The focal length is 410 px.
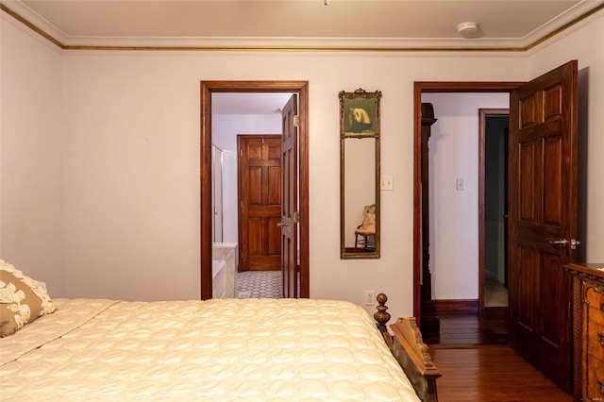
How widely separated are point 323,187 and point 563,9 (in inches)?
78.7

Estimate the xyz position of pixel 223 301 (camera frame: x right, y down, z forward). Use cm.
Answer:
(-41, 52, 216)

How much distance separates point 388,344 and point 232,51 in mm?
2454

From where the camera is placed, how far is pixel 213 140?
21.2 ft

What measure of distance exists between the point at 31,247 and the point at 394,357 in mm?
2549

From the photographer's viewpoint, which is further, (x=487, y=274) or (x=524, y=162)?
(x=487, y=274)

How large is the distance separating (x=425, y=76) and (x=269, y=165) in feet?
12.0

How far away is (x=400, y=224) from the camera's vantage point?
3.31 m

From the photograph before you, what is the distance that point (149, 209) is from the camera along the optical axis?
326cm

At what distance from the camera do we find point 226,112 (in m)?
6.04

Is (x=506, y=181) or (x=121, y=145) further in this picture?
(x=506, y=181)

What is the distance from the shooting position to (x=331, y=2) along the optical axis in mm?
2574

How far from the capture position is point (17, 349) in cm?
148

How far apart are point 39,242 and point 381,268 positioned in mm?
2541

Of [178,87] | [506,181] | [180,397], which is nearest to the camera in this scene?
[180,397]

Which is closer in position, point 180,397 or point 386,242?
point 180,397

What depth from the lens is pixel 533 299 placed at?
2.97 meters

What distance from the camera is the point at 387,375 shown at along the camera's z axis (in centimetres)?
131

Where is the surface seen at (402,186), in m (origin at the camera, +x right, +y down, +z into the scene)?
(0.80, -0.12, 3.30)

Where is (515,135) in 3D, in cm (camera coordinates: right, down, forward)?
(166, -51, 322)

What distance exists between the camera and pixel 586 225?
107 inches

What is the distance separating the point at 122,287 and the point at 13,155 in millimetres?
1235

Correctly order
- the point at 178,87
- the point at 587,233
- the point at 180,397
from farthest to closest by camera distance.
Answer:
the point at 178,87
the point at 587,233
the point at 180,397
